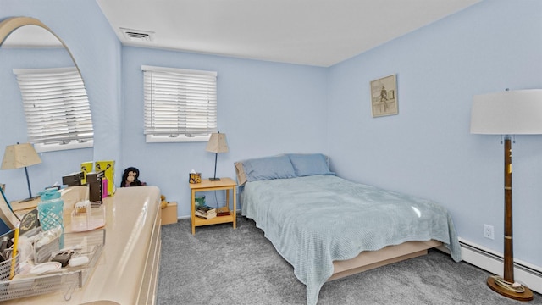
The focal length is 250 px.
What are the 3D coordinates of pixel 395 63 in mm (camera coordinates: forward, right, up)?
(3162, 1592, 1128)

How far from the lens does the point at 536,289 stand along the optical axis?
196 centimetres

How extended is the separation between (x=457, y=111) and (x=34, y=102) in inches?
128

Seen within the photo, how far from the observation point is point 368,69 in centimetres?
359

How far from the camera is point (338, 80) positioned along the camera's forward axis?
13.9 feet

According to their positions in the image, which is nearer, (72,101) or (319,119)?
(72,101)

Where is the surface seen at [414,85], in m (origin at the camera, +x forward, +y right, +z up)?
(2.94, 1.70, 0.80)

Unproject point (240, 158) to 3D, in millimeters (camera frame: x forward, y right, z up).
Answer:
(3926, -489, -100)

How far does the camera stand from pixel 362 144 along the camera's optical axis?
3727 mm

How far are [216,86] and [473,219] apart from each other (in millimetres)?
3491

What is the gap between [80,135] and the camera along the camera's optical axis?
1.58m

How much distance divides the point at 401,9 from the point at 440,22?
1.84 ft

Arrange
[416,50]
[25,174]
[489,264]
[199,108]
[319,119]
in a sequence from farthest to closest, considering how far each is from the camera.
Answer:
[319,119] > [199,108] > [416,50] > [489,264] > [25,174]

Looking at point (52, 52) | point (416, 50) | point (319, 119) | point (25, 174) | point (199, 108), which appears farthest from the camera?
point (319, 119)

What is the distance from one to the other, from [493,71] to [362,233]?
6.15ft

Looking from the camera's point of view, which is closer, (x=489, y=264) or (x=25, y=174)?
(x=25, y=174)

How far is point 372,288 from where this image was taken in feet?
6.73

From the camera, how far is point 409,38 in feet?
9.79

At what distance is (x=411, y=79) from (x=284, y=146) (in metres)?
2.06

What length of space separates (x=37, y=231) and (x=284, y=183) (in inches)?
105

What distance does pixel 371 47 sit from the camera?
345 cm

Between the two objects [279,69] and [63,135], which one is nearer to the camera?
[63,135]

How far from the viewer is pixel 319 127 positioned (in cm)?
448
